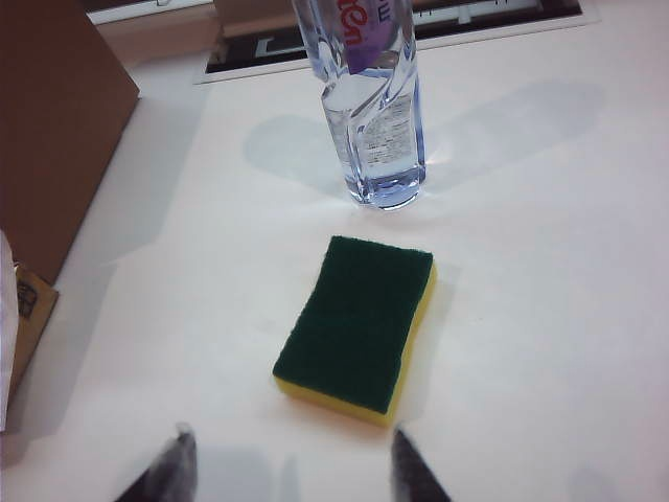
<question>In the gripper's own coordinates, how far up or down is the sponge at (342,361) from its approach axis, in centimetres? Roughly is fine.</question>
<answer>down 11</answer>
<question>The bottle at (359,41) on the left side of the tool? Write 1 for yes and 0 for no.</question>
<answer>0</answer>
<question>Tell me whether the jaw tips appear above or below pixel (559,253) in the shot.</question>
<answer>below</answer>
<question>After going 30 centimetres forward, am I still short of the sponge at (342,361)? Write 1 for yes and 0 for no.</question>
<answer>0</answer>
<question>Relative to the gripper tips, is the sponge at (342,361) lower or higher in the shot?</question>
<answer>higher</answer>
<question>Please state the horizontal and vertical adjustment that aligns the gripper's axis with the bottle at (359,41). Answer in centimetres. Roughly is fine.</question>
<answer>right 1 and up 5</answer>
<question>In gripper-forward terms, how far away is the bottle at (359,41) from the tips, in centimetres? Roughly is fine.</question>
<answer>20</answer>
